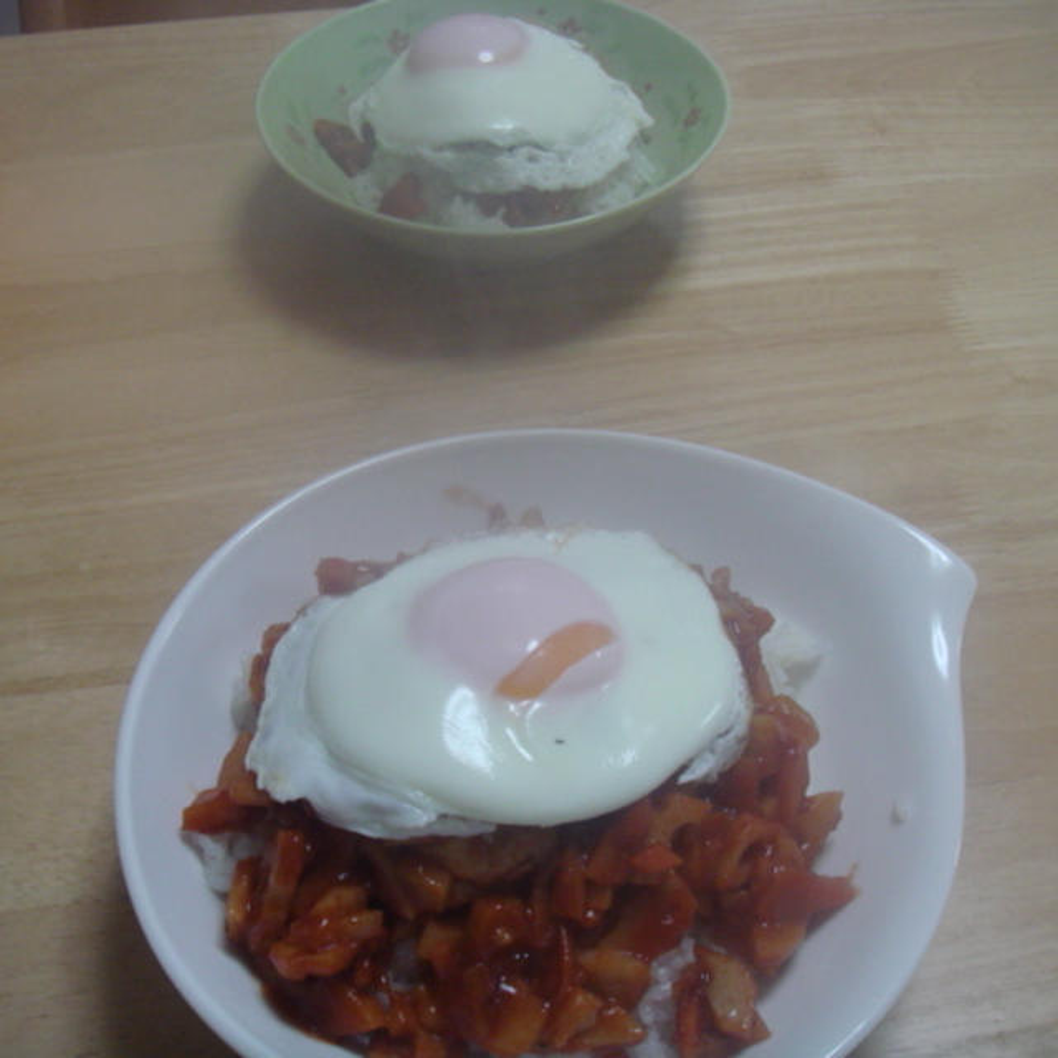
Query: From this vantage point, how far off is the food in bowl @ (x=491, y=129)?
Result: ~0.571m
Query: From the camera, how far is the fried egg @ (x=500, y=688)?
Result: ~0.353m
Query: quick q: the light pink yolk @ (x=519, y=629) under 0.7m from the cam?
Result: Yes
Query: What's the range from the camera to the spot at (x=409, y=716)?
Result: ~0.351m
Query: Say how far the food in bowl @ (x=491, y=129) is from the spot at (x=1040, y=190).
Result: ~0.202m
